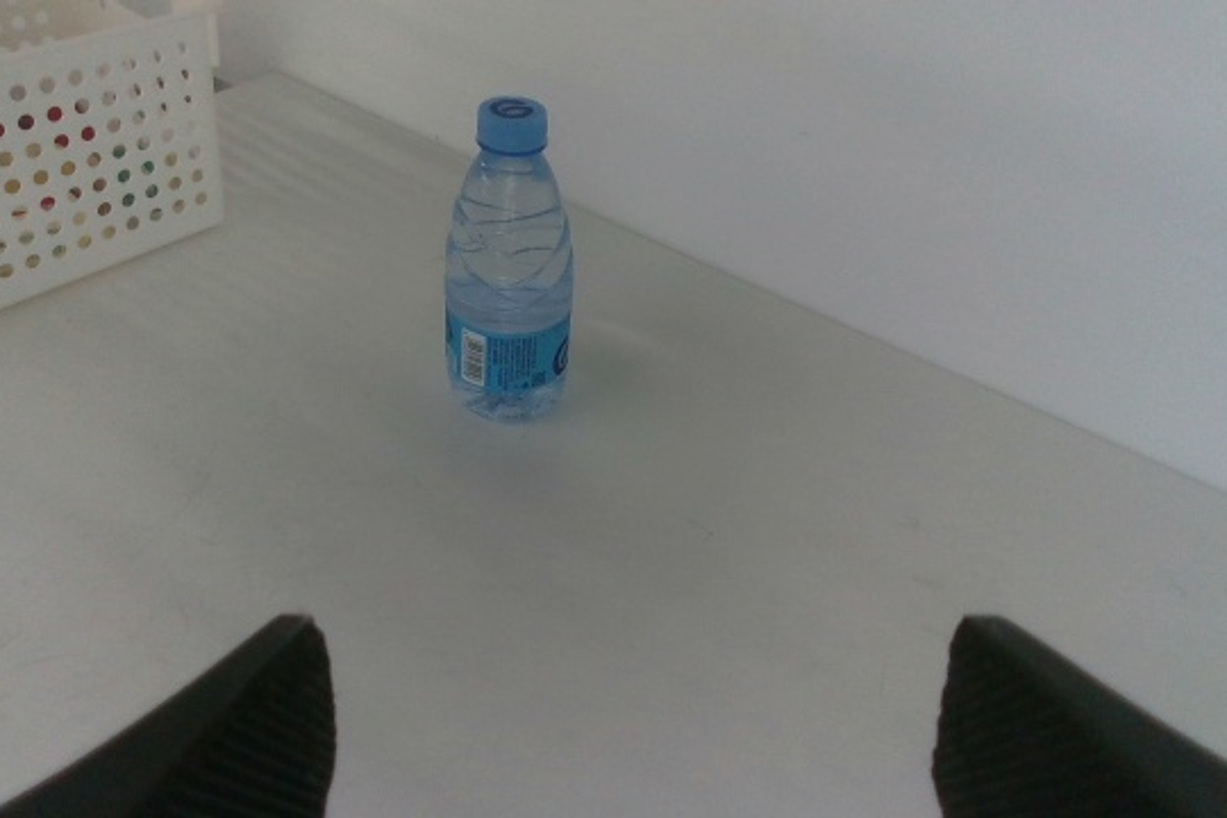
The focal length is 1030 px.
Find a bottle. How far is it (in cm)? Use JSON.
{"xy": [510, 260], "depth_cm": 48.0}
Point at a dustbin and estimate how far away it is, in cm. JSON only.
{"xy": [30, 185], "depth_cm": 55.2}
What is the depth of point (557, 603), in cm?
45.9
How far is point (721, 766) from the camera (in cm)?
40.4
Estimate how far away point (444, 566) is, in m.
0.469
